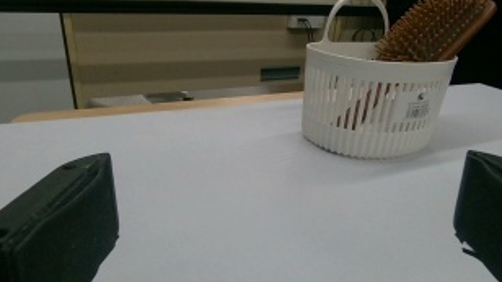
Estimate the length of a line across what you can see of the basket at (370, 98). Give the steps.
Physical size ≈ 14.3 cm
Edge pixels: (306, 57), (440, 103)
Apparent size = √((440 − 306)² + (103 − 57)²) = 142 px
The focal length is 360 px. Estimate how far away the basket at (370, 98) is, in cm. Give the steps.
Depth = focal length × physical size ÷ apparent size = 360 × 14.3 ÷ 142 = 36.3 cm
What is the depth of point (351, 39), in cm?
175.1
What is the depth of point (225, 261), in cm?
22.3
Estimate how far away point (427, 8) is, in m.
0.40
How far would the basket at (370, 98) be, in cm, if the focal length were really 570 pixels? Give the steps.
Depth = focal length × physical size ÷ apparent size = 570 × 14.3 ÷ 142 = 57.4 cm
